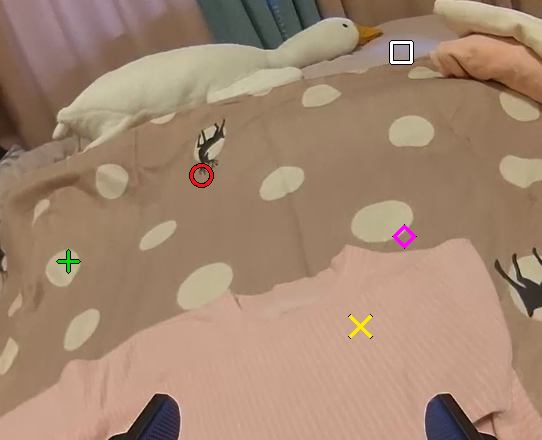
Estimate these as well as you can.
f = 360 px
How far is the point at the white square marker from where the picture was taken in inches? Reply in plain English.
The image puts the point at the white square marker at a depth of 30.7 inches.
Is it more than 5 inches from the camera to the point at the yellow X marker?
yes
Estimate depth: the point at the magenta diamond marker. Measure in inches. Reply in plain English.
The point at the magenta diamond marker appears at a camera distance of 13.2 inches.
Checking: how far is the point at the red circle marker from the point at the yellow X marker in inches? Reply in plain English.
Measured point to point, the point at the red circle marker and the point at the yellow X marker are 16.6 inches apart.
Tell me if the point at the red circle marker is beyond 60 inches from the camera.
no
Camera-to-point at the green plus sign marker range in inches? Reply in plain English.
The camera depth at the point at the green plus sign marker is 22.3 inches.
